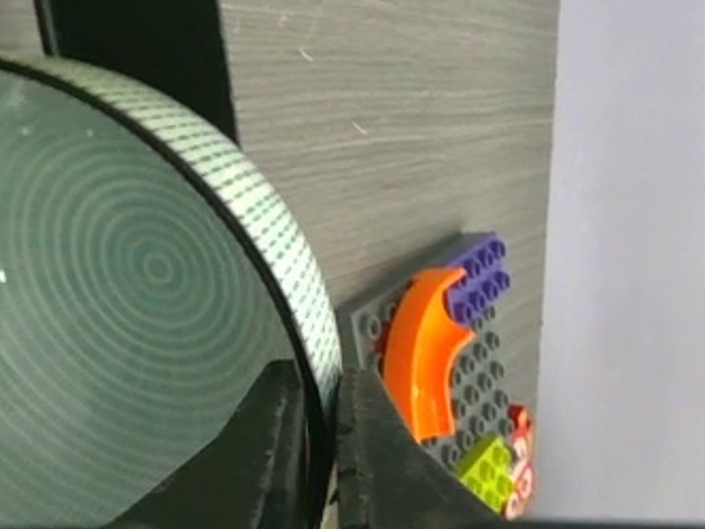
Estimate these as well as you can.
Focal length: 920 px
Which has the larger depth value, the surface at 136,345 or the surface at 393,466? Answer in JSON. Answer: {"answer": "surface at 136,345"}
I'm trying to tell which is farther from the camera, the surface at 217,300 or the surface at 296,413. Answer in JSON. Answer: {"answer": "surface at 217,300"}
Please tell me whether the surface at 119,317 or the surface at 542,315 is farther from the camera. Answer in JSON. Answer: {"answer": "surface at 542,315"}
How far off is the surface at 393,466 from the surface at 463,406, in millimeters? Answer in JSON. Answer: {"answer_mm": 342}
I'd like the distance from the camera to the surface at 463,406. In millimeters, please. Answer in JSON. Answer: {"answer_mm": 431}
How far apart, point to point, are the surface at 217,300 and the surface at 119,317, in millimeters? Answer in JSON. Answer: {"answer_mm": 23}
